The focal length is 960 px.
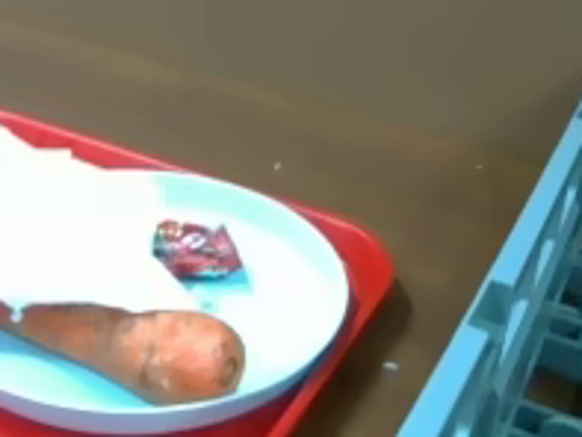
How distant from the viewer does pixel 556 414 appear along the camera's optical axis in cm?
37.3

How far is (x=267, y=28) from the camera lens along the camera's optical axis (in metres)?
0.67

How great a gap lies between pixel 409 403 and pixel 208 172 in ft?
0.70

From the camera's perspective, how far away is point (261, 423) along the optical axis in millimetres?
382

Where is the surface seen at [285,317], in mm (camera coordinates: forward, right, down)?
(437, -2, 44)

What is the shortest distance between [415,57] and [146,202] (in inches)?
10.28

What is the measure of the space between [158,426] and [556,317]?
18.7 cm

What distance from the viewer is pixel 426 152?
0.62m

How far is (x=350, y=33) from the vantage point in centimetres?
63.9

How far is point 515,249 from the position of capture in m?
0.33

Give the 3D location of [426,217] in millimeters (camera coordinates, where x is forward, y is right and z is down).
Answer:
(544, 78, -1)

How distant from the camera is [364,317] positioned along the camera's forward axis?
434mm

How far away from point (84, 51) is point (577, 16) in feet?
1.17

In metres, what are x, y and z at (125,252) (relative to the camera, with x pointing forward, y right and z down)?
(0.386, -0.064, 0.013)

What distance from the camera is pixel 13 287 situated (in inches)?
14.36

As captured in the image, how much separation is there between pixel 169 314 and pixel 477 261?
200 mm

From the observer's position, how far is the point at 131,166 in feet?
1.76
